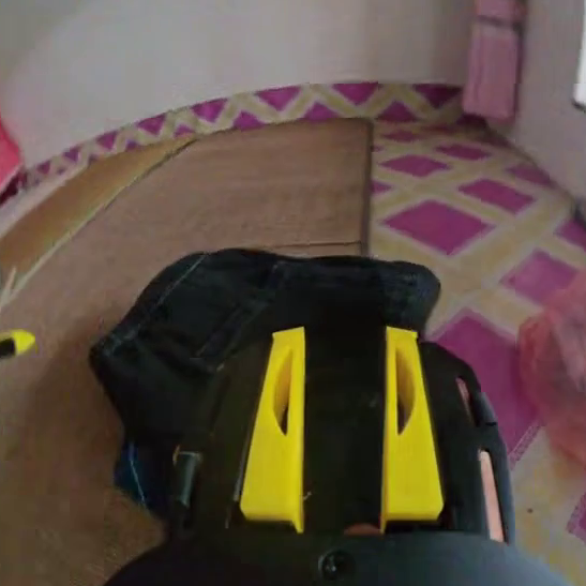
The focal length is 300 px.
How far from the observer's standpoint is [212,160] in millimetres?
1122

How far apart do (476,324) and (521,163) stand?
866 mm

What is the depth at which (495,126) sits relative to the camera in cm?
112.6

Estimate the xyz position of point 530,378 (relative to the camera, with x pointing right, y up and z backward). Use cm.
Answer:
(29.1, -10.0, -28.9)

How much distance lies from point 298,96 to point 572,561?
1816 millimetres

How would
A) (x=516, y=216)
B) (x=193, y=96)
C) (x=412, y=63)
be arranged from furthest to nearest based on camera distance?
1. (x=193, y=96)
2. (x=412, y=63)
3. (x=516, y=216)

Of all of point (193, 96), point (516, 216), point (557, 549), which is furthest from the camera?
point (193, 96)

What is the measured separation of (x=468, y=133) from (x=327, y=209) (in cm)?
97.8

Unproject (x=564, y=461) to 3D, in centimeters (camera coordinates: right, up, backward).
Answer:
(29.2, -17.9, -21.0)

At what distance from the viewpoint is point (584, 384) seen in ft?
0.73

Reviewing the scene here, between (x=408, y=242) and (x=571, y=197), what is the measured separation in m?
0.63

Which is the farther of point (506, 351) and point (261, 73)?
point (261, 73)

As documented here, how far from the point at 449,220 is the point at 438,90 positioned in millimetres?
1121

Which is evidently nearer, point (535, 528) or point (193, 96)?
point (535, 528)

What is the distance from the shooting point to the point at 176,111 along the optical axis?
1565mm

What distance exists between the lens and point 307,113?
1446 mm

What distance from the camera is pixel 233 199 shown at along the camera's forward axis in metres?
0.79

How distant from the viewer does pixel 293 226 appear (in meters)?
0.62

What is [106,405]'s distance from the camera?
0.36 metres

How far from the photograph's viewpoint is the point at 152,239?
705 millimetres

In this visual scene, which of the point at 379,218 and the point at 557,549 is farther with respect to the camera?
the point at 379,218

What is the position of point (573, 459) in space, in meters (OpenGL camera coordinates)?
(0.306, -0.178, -0.206)

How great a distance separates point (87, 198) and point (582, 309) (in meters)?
1.55
